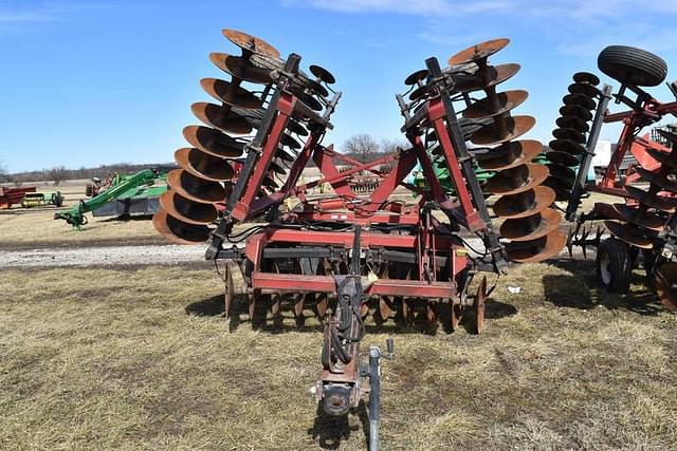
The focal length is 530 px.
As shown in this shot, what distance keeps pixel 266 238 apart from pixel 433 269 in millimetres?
1771

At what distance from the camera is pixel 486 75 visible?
4867 millimetres

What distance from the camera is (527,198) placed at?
5129mm

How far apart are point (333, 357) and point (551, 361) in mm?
2486

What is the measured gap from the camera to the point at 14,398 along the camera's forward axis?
411cm

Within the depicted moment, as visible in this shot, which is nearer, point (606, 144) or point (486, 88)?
point (486, 88)

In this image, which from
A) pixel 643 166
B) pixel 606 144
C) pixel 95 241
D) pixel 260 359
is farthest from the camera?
pixel 606 144

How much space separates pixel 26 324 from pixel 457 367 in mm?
4852

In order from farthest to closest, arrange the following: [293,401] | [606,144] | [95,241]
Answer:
1. [606,144]
2. [95,241]
3. [293,401]

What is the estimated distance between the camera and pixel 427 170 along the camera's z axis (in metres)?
6.32

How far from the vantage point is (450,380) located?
4.24 meters

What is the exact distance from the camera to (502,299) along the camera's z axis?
667cm

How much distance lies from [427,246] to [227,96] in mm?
2526

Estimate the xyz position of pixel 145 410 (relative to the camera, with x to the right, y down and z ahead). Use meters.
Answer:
(-1.41, 1.36, 3.85)

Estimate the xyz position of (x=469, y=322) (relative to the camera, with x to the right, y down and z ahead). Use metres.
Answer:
(1.41, 1.05, 5.67)

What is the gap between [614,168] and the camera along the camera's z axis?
735cm

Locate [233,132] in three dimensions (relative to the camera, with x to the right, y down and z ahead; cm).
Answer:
(-107, -95, 536)

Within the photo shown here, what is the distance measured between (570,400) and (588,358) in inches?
37.1

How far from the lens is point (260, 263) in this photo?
5.65 meters

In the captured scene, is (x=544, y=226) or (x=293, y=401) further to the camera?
(x=544, y=226)

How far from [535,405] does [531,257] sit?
5.85ft

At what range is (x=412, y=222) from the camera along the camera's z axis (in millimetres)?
6336

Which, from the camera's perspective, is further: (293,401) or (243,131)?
(243,131)
